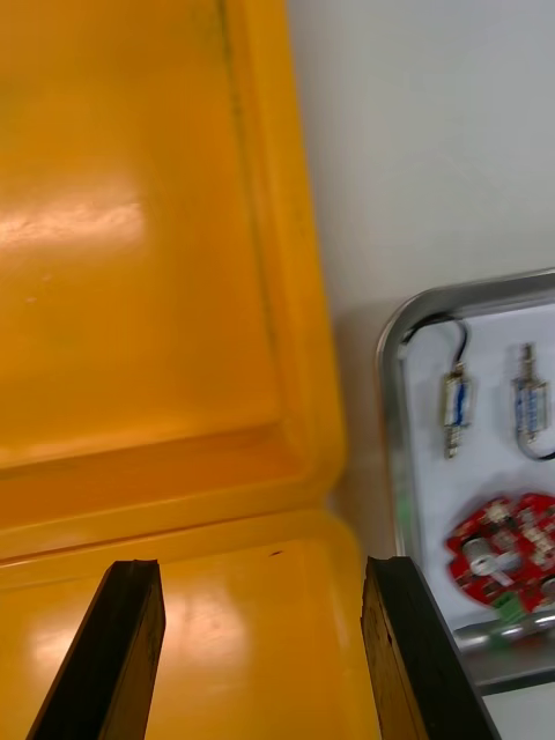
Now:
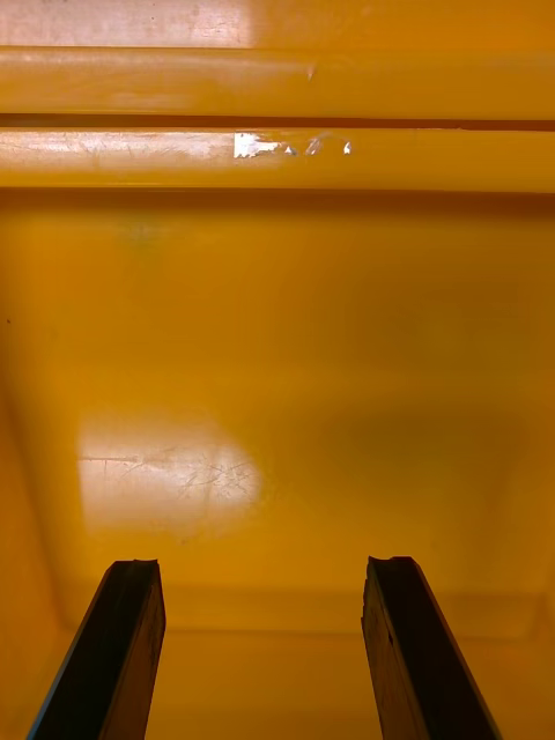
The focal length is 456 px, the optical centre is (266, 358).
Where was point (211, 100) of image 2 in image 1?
out of view
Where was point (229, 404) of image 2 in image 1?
[28, 680]
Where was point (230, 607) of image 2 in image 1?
out of view
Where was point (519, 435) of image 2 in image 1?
[257, 653]
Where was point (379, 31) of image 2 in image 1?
[59, 438]
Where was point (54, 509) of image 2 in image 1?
out of view
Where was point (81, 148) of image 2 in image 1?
out of view
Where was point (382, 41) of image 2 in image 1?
[63, 442]
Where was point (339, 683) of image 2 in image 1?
out of view
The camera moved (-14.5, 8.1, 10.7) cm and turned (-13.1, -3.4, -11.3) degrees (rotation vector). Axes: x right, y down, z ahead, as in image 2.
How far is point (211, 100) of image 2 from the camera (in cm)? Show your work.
Same point in image 1: out of view, so can't triangulate
Depth by eye ≈ 11.5 cm
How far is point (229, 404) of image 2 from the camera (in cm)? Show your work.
Same point in image 1: (28, 680)
Lens distortion: small
With the camera's turn undone = (28, 680) rotated by (13.1, 3.4, 11.3) degrees = (44, 496)
Shift in x = 44 - 229 = -185 px
Pixels from centre = 44 - 266 = -222 px
Depth = (focal length · move right - pixels from centre · move ahead) / shift = (456 · (-14.5) - (-222) · 10.7) / (-185) = (-6612 - (-2375.4)) / (-185) = -4236.6 / (-185) = 22.9 cm
